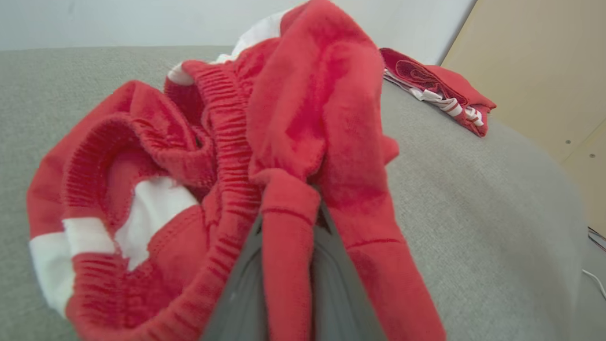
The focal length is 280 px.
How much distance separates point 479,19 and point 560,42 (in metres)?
0.26

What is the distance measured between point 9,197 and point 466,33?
1259mm

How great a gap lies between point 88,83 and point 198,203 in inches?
6.18

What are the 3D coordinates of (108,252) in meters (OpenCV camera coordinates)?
(-0.067, 0.028, 0.093)

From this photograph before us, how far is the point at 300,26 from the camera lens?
3.97 inches

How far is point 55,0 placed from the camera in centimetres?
31.2

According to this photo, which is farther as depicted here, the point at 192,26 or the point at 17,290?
the point at 192,26

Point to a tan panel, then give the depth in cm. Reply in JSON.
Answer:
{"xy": [572, 51], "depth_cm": 82.4}

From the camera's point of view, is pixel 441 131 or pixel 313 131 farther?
pixel 441 131

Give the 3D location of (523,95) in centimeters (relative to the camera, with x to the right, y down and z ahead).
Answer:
(72.5, -24.6, 94.2)

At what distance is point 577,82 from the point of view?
833mm

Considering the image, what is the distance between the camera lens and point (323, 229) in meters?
0.08

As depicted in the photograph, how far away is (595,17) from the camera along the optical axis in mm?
767

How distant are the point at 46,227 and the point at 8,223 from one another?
0.073 feet

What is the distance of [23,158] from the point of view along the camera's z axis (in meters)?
0.12

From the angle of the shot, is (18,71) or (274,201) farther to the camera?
(18,71)

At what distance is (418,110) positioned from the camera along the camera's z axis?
338 mm

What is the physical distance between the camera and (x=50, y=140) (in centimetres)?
13.5
